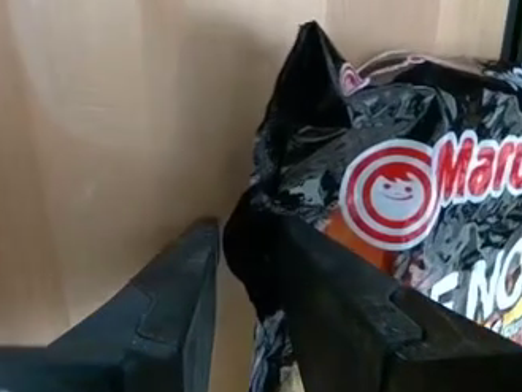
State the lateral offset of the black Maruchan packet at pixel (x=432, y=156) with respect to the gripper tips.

0.036 m right

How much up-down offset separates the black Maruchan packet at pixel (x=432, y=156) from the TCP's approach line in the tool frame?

0.021 m up

